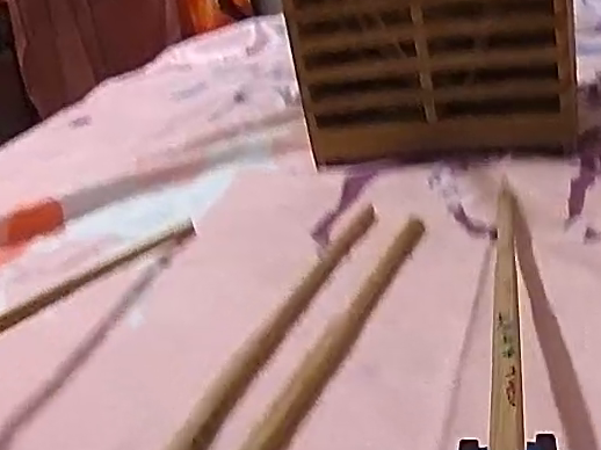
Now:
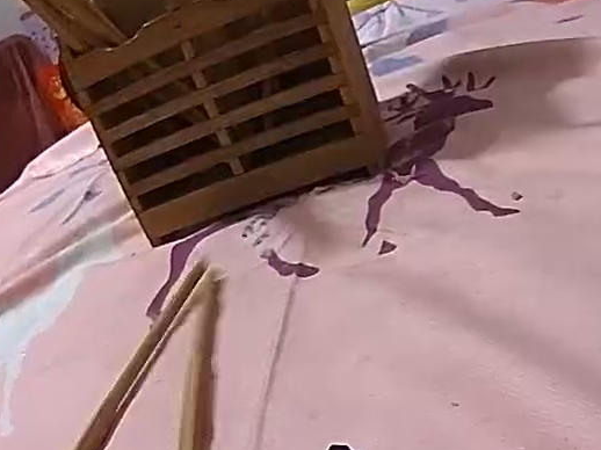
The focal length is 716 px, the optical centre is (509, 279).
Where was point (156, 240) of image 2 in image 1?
[322, 162]
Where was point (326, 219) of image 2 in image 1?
[520, 189]
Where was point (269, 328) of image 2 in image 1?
[463, 285]
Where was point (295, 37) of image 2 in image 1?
out of view
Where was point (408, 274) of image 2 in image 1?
out of view
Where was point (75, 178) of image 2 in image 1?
[221, 77]
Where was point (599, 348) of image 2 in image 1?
out of view
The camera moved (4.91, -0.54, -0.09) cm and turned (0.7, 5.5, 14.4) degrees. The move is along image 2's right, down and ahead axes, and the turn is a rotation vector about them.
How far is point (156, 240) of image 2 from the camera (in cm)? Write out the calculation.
Match in image 1: (322, 162)
Lens distortion: too large to triangulate
Depth: about 36.7 cm
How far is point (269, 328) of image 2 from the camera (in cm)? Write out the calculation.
Match in image 1: (463, 285)
Lens distortion: too large to triangulate
Depth: about 25.1 cm
